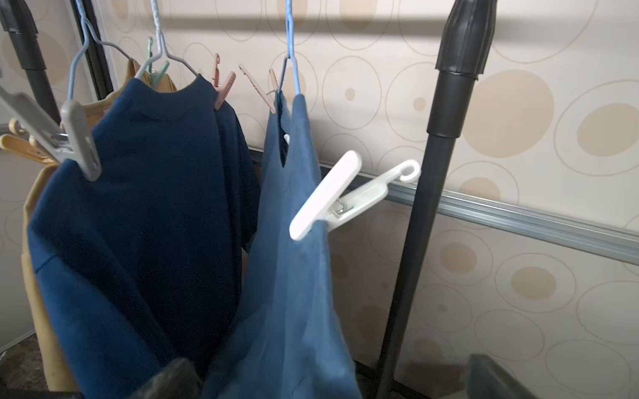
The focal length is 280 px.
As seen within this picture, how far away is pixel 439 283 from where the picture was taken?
1.657ft

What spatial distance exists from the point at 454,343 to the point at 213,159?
0.531 m

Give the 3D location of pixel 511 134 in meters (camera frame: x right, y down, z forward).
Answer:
(0.260, -0.081, 0.372)

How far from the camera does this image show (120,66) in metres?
0.713

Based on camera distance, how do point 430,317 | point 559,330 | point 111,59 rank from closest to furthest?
point 559,330 < point 430,317 < point 111,59

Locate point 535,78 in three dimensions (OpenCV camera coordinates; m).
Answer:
(0.265, -0.138, 0.340)

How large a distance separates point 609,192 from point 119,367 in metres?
0.543

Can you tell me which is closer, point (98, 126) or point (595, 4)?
point (98, 126)

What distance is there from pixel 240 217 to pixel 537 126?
1.397 ft

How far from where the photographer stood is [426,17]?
373 millimetres

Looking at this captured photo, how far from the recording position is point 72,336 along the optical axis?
191mm

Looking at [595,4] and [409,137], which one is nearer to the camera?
[595,4]

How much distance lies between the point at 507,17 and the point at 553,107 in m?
0.116

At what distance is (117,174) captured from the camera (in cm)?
26.0

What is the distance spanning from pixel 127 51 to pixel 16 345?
669 mm

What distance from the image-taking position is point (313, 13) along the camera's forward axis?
1.457 ft

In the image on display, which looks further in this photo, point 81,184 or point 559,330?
point 559,330

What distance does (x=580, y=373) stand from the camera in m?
0.432

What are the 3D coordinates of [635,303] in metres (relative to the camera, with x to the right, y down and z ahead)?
(0.438, 0.134, 0.367)

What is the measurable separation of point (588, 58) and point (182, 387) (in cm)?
46.1

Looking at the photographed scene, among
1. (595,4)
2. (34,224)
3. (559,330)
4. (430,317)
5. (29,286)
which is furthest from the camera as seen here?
(430,317)

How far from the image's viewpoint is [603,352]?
40.5 cm

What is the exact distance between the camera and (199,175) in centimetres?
35.5
